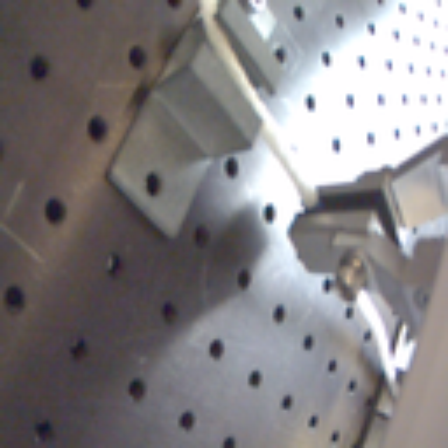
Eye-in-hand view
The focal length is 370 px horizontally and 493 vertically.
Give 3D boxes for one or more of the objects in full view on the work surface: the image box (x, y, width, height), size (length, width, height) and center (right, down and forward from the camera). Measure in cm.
- gray metal bracket: [108, 24, 151, 214], [5.1, 2.9, 2.8], [-0.9, -2.5, 11.8] cm

